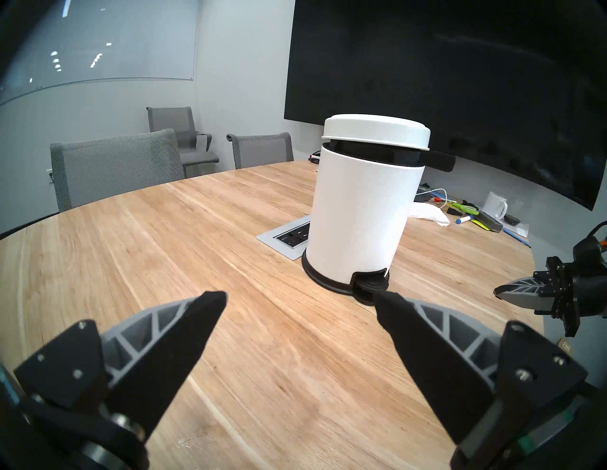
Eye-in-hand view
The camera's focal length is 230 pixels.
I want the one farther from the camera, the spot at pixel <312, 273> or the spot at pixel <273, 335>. spot at pixel <312, 273>
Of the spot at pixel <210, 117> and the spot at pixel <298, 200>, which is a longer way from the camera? spot at pixel <210, 117>
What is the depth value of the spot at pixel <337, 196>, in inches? 13.7
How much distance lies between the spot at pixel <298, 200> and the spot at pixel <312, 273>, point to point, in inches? 15.9
